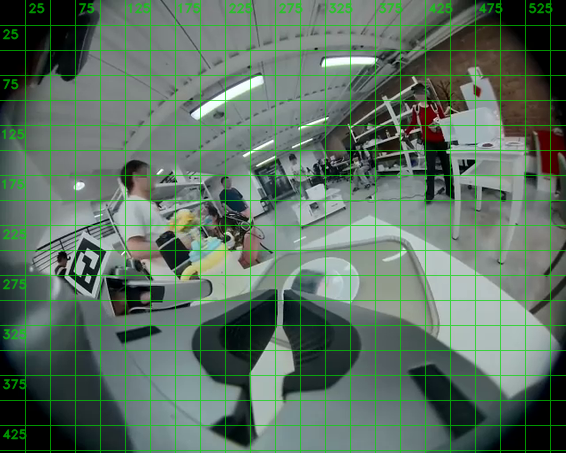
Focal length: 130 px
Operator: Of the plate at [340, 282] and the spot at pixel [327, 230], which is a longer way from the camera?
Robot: the spot at pixel [327, 230]
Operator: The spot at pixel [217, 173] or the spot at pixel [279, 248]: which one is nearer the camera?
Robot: the spot at pixel [279, 248]
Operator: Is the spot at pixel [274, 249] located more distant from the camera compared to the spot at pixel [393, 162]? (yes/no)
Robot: no
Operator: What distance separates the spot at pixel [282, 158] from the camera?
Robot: approx. 15.8 feet
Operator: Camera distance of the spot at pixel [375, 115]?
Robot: approx. 8.8 feet
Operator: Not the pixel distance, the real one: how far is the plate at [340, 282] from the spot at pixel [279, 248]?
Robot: approx. 6.9 feet
